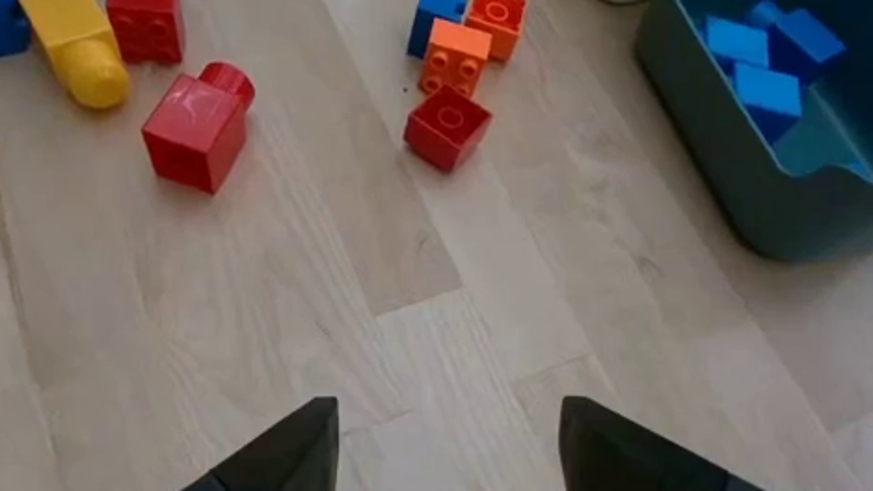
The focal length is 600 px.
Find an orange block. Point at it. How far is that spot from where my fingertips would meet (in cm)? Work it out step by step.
Where the fingertips would meet: pixel (451, 419), depth ≈ 10.9 cm
Orange block: pixel (456, 51), depth ≈ 31.5 cm
Ahead = object depth − fingertip depth = 31.5 − 10.9 = 20.6 cm
Right of the fingertips ≈ 2.3 cm
Down from the fingertips ≈ -15.8 cm
Straight-line distance = √(ahead² + right² + down²) = √(20.6² + 2.3² + (-15.8)²) = 26.1 cm
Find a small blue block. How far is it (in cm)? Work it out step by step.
Location: (767, 88)
Edges: (752, 66), (791, 125)
Apparent size = √((791 − 752)² + (125 − 66)²) = 71 px
Real size ≈ 4.0 cm
Depth = focal length × real size / apparent size = 600 × 4.0 / 71 = 33.8 cm
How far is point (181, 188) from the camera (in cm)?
28.7
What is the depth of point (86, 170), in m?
0.284
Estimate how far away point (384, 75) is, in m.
0.337
